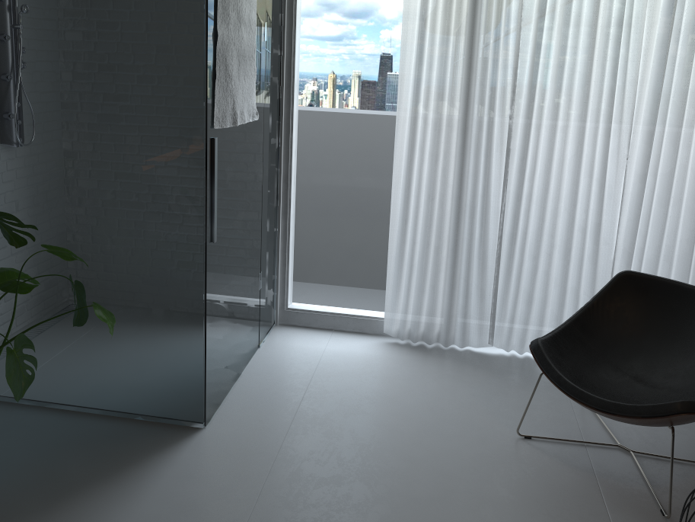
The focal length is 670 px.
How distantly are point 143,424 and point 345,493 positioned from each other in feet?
3.22

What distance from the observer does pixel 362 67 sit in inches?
145

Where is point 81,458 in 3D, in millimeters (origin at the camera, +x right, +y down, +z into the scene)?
(-1068, 786, 2775)

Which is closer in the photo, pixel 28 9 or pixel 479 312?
pixel 28 9

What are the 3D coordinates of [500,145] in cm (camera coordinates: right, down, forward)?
(82, -62, 357)

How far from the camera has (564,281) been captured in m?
3.70

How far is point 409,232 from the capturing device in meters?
3.82

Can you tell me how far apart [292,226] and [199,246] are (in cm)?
128

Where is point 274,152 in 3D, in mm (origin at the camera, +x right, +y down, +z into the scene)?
(-410, -605, 3726)

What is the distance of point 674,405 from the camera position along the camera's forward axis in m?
2.49

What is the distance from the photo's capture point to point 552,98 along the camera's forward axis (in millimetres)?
3469

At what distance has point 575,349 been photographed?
310cm

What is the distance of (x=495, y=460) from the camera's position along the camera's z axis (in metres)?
2.91

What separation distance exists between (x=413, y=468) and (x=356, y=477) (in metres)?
0.25

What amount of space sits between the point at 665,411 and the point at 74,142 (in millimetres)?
2513

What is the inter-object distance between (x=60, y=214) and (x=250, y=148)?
92 centimetres

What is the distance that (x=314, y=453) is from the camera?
9.47 ft

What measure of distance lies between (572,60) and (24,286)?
9.11 feet

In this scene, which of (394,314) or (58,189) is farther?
(394,314)

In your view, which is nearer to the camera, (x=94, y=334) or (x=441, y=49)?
(x=94, y=334)

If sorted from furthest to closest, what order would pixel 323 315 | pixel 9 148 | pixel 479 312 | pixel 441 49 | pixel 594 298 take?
pixel 323 315, pixel 479 312, pixel 441 49, pixel 594 298, pixel 9 148

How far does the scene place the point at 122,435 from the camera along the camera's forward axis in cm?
294

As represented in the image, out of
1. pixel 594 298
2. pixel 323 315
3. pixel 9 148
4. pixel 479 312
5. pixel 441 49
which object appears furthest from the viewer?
pixel 323 315
